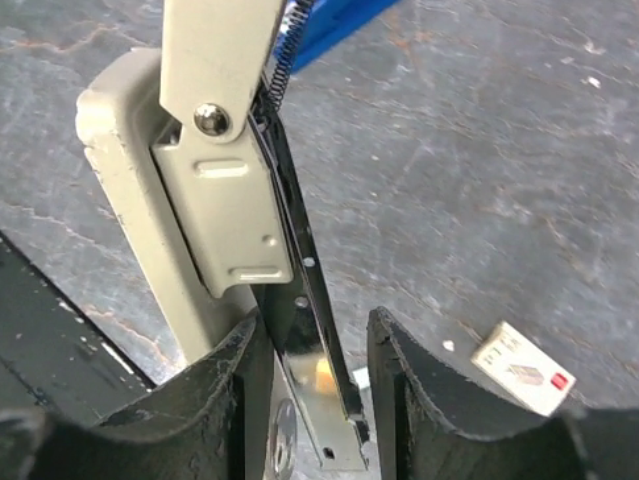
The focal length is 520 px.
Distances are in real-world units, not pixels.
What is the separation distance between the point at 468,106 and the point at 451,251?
0.338ft

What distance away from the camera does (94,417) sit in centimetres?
35.7

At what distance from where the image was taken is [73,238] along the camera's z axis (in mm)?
387

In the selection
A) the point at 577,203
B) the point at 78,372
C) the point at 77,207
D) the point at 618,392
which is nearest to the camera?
the point at 618,392

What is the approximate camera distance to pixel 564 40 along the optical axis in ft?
1.175

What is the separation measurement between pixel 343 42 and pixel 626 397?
30.5 centimetres

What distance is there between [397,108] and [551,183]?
11.7 centimetres

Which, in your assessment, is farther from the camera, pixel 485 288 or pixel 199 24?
pixel 485 288

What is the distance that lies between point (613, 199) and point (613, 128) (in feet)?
0.161

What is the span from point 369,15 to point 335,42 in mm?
32

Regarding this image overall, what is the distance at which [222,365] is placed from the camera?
99 millimetres

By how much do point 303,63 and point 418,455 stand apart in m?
0.349

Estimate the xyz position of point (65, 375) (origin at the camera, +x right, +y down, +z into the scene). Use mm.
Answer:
(-182, 97, 366)

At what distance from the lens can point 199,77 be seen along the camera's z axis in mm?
93

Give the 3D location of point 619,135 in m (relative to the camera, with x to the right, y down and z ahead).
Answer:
(0.200, -0.070, 0.340)

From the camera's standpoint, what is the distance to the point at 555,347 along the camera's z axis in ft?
1.054

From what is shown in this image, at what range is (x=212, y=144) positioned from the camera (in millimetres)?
101

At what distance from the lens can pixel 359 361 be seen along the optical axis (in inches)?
13.31

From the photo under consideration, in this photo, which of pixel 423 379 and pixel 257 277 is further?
pixel 257 277

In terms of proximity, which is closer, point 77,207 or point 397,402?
point 397,402

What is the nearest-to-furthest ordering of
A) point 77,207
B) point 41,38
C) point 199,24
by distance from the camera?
point 199,24 → point 77,207 → point 41,38

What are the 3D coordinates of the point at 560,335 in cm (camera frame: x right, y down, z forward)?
(15.3, 6.1, 32.2)

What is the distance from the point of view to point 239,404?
0.091 meters
